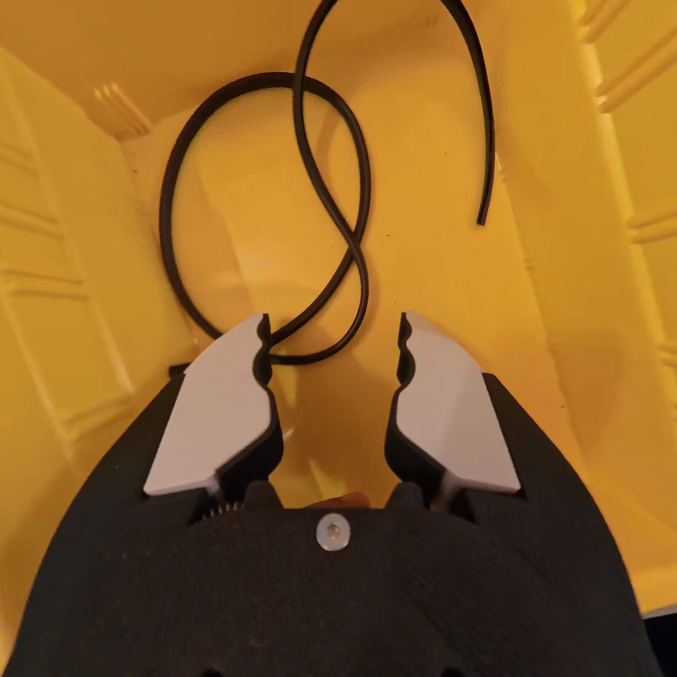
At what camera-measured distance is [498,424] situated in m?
0.074

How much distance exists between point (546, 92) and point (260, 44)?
0.124m

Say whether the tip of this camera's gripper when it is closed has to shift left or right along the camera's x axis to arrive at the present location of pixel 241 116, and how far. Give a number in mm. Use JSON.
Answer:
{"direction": "left", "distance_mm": 49}

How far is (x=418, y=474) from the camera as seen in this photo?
6.8 centimetres

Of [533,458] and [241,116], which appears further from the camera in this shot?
[241,116]

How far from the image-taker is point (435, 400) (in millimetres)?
81

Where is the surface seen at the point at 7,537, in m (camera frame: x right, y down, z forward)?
(-0.079, 0.047, 0.068)

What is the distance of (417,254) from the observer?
15.2cm

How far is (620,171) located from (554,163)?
0.027 meters

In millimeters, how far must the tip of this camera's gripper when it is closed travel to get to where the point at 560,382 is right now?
126

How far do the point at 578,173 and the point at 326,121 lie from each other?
11.6 cm

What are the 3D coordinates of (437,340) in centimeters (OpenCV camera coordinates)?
(3.7, 0.1, 10.6)

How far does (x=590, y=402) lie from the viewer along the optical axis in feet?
0.458

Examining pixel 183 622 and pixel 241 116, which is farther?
pixel 241 116

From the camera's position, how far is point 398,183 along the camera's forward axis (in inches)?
5.86

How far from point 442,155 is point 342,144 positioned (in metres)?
0.052

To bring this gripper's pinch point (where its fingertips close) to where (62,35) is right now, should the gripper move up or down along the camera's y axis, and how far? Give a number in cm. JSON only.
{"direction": "up", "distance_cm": 10.1}

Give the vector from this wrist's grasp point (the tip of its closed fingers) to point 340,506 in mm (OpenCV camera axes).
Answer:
(2, 102, 13)

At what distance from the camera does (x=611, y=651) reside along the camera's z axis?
0.133 feet

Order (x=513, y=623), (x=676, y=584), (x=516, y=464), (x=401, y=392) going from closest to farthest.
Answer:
(x=513, y=623) → (x=516, y=464) → (x=401, y=392) → (x=676, y=584)

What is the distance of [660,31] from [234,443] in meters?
0.160

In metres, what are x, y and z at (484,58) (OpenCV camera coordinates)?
(0.070, -0.134, 0.136)

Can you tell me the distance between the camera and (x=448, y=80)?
0.143m

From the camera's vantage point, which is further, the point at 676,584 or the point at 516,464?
the point at 676,584

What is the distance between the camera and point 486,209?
14.3cm

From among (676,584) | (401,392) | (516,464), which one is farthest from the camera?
(676,584)

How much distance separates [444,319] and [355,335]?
0.160ft
